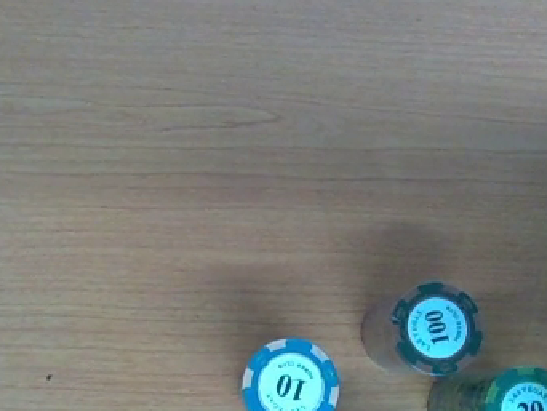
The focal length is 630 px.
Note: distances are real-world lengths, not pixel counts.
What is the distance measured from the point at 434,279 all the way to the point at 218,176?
12.9 cm

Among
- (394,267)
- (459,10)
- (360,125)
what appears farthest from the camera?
(459,10)

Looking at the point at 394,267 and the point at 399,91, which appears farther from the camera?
the point at 399,91

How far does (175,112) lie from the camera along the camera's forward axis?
0.352m

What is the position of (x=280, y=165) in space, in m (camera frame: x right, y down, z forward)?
(0.004, -0.021, 0.348)

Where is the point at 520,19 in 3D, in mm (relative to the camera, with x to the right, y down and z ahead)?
(147, -109, 383)

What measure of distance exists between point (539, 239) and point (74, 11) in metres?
0.291

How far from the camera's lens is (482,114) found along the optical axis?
0.365m

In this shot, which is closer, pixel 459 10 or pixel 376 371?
pixel 376 371

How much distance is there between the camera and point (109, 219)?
0.333m

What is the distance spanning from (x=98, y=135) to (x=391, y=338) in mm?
193

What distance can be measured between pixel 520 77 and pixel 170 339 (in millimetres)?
250

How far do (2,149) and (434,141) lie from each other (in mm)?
238

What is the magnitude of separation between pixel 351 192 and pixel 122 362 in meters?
0.151

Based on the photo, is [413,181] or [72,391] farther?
[413,181]

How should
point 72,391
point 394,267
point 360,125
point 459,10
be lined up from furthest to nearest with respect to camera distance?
point 459,10, point 360,125, point 394,267, point 72,391

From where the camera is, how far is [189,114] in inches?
13.88

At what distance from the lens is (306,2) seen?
37.7 cm

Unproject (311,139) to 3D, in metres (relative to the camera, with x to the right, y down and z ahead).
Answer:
(0.021, -0.036, 0.353)

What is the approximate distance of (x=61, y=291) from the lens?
0.321 m

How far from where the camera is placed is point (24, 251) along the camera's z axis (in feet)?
1.067

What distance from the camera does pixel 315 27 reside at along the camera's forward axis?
372 millimetres

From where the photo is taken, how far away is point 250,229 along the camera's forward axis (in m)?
0.337
